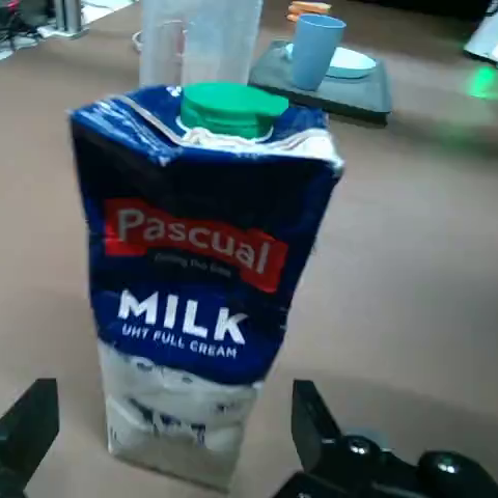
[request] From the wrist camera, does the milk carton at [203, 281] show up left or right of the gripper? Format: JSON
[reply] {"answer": "right"}
